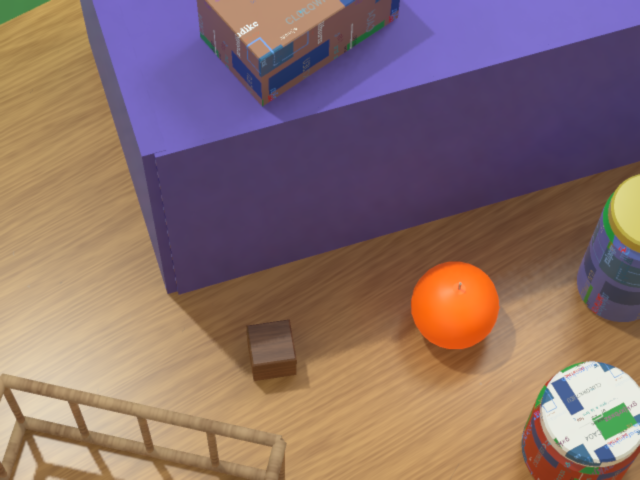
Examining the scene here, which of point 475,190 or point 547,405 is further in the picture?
point 475,190

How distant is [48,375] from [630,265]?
482mm

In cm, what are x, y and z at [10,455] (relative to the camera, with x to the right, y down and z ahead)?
(-24.8, 17.2, 117.6)

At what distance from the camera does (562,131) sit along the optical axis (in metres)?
1.214

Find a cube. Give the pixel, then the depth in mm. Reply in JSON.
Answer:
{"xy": [271, 350], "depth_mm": 1193}

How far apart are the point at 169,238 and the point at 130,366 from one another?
132mm

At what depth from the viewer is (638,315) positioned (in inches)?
48.59

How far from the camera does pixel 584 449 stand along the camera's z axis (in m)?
1.099

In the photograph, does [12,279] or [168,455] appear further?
[12,279]

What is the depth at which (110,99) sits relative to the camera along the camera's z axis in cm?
126.7

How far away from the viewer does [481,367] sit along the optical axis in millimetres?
1228

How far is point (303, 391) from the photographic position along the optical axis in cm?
121.6

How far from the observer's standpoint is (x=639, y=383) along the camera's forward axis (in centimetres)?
122.4

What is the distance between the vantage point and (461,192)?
4.117 ft

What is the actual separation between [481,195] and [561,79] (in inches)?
6.72

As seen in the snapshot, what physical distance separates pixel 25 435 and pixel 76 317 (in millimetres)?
110

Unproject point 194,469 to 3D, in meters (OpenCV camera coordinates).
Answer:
(-0.101, 0.185, 1.185)

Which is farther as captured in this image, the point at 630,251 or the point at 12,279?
the point at 12,279
